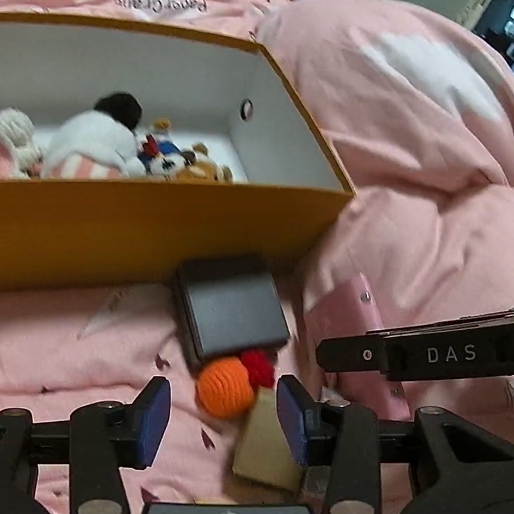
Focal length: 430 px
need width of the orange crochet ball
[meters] 0.038 metres
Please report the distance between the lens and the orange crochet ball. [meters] 0.283 metres
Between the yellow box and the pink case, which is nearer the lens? the yellow box
